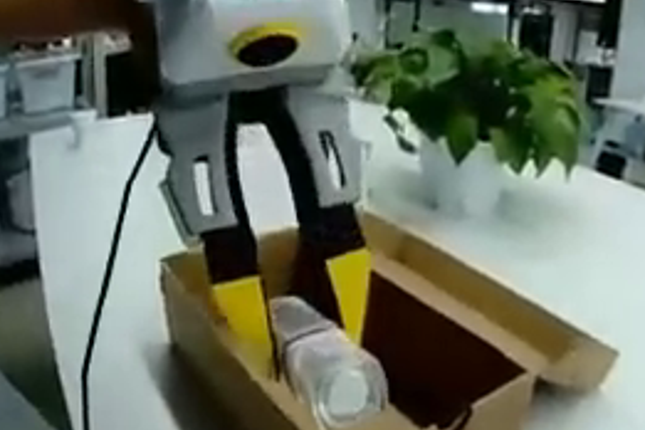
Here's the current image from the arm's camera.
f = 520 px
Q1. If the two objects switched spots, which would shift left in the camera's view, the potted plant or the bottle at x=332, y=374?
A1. The potted plant

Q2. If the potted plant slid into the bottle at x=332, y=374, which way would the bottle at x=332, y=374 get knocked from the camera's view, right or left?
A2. Left

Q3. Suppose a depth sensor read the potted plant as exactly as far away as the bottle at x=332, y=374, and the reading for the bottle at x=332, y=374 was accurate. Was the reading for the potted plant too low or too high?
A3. Too low

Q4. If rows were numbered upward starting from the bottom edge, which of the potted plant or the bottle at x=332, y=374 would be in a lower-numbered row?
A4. The bottle

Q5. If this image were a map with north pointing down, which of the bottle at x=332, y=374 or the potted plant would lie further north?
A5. The bottle

